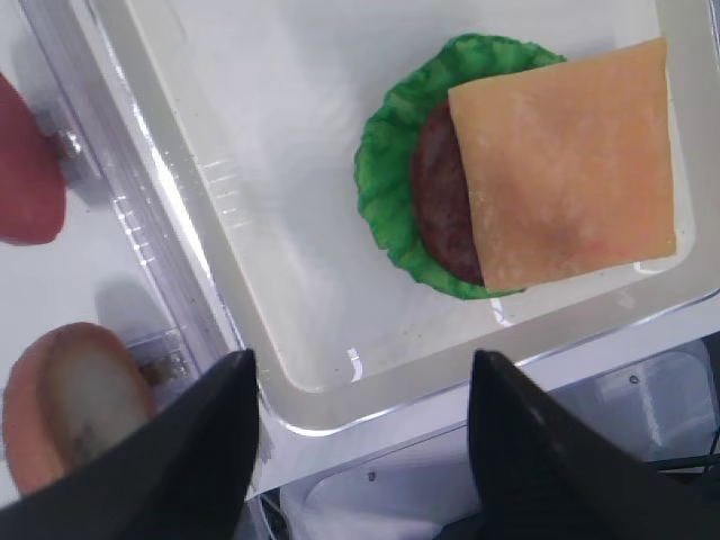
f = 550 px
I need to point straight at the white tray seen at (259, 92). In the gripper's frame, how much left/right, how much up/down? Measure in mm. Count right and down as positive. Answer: (-46, -43)
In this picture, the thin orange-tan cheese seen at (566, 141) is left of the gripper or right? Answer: right
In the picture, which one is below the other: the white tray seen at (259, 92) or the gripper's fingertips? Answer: the gripper's fingertips
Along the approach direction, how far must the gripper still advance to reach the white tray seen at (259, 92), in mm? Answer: 159
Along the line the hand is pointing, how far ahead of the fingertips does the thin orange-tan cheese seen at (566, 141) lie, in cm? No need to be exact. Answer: 11
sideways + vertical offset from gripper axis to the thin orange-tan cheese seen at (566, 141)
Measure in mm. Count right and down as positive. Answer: (80, -29)
